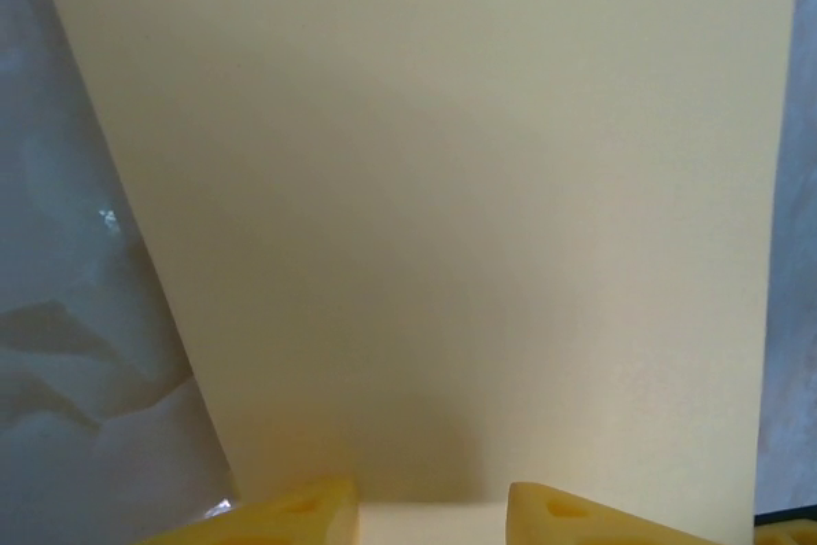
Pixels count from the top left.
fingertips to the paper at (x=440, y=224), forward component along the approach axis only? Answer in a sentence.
To be level with the paper at (x=440, y=224), the gripper must still advance 2.1 cm.
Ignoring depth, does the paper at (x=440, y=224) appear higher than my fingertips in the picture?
Yes.
